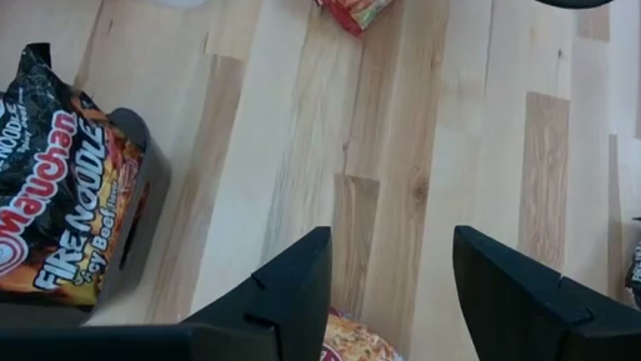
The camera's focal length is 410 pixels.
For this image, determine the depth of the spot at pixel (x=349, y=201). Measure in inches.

About 14 inches.

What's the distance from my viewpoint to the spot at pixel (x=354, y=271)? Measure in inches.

About 13 inches.

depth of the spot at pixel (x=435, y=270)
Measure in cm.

About 34 centimetres.

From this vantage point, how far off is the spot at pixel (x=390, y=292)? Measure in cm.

About 33 centimetres.

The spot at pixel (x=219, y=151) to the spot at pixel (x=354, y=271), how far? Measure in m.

About 0.15 metres.

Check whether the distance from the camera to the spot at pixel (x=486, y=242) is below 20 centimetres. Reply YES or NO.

YES.

